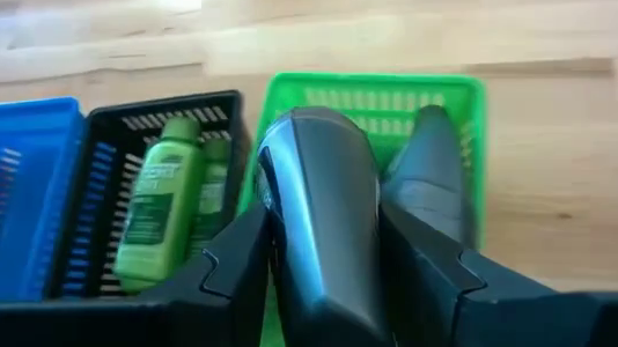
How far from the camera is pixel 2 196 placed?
0.943ft

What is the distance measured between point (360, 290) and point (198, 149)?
17.9 cm

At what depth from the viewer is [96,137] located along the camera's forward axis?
238 mm

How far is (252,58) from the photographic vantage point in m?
0.290

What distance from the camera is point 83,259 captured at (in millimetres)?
228

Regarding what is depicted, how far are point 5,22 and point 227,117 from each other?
0.333 meters

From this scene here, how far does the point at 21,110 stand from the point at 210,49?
0.477 ft

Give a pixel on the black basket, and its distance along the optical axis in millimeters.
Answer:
[155,115], 239 millimeters

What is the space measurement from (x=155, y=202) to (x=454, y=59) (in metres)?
0.210

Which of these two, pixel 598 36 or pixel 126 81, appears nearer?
pixel 598 36

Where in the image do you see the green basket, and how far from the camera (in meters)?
[387, 96], 0.206 meters

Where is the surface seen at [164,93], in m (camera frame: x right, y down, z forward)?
(-0.117, -0.065, 0.299)

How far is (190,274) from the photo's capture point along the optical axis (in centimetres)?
6.5

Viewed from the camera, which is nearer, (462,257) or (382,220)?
(462,257)

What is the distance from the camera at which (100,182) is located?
240 millimetres

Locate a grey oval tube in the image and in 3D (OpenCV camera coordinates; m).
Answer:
(323, 218), at (0.003, 0.009, 0.079)

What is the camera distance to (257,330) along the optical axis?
0.279 ft

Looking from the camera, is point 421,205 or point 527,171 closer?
point 421,205

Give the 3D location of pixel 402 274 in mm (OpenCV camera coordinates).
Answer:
(20, 22, 83)

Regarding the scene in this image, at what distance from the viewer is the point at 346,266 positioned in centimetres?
7.3
